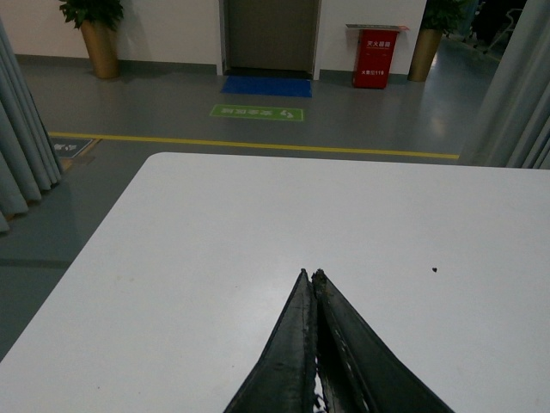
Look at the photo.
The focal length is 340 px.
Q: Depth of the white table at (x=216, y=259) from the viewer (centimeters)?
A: That's 42.4cm.
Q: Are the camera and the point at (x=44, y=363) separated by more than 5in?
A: Yep.
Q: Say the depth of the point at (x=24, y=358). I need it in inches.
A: The depth is 12.0in.
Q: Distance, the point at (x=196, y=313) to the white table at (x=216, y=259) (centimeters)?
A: It's about 8.5cm.
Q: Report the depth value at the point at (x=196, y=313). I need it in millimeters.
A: 353mm from the camera.
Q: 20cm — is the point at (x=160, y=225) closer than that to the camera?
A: Nope.
